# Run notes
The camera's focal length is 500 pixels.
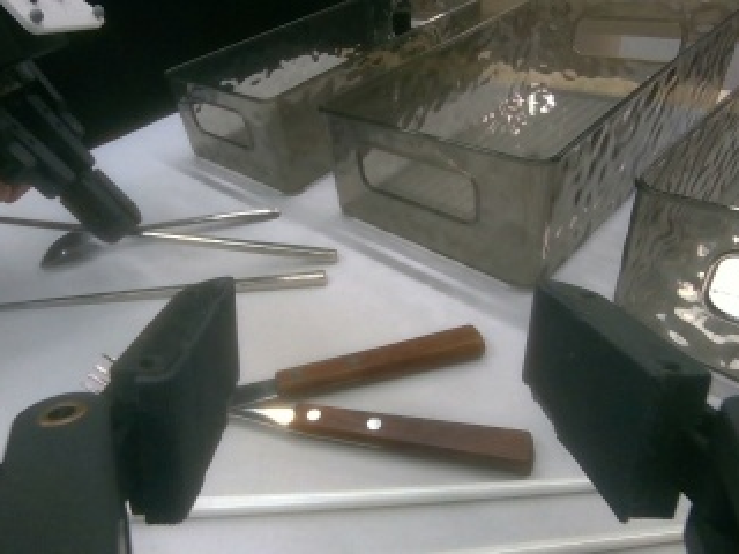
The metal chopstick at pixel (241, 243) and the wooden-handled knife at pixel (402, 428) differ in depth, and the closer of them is the wooden-handled knife.
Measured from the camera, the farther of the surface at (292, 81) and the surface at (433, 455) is the surface at (292, 81).
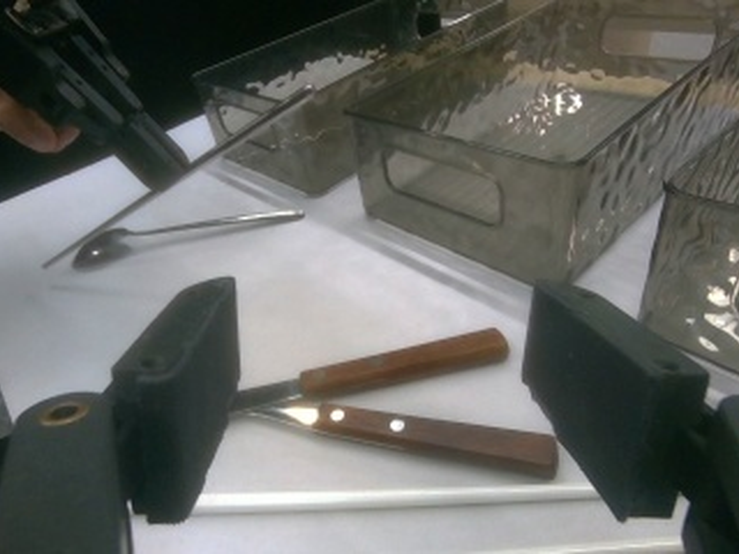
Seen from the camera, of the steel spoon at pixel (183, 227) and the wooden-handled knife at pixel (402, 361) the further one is the steel spoon.
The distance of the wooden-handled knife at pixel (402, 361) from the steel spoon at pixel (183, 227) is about 22.6 centimetres.
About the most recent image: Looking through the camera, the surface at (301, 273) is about 31.5 centimetres away.
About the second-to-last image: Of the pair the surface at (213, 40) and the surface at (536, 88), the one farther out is the surface at (213, 40).
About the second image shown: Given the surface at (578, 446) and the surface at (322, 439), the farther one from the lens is the surface at (322, 439).
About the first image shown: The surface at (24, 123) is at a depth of 27.5 centimetres.
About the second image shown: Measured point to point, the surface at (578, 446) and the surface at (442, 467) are 12.3 centimetres apart.
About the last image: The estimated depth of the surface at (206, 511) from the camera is 20.0 centimetres.
